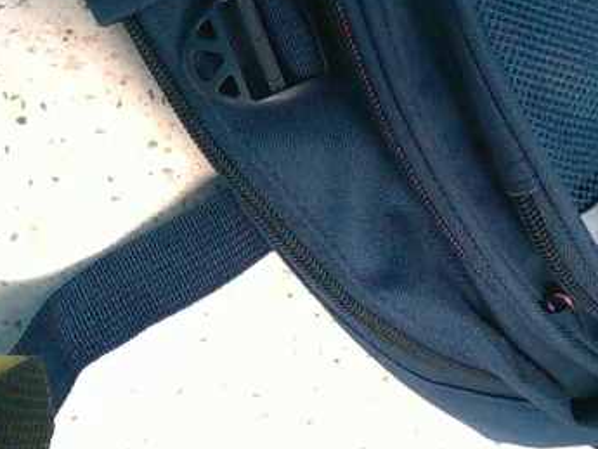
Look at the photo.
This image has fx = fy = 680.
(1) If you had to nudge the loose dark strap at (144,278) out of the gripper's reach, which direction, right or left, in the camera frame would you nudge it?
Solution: Left.
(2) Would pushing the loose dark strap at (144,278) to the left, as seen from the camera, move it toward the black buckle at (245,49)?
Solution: No.
